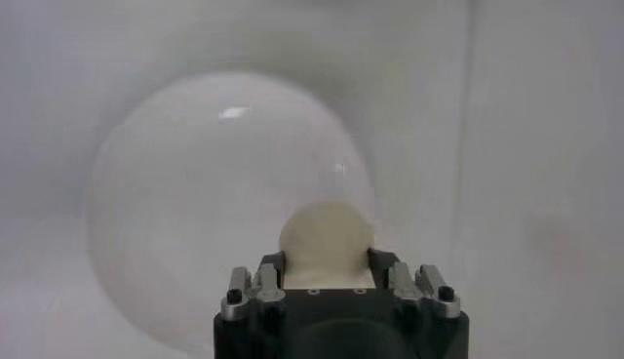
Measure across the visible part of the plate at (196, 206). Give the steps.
Actual size ≈ 30.2 cm
Edge pixels: (103, 287), (325, 107)
Size in the image = √((325 - 103)² + (287 - 107)²) = 286 px
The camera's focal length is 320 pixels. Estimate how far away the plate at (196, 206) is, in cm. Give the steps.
Distance = focal length · actual size / size in the image = 320 · 30.2 / 286 = 33.8 cm
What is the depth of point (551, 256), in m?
0.559
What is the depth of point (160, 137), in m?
0.335
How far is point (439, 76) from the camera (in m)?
0.473
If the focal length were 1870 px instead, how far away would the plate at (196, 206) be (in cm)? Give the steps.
Distance = focal length · actual size / size in the image = 1870 · 30.2 / 286 = 197.5 cm
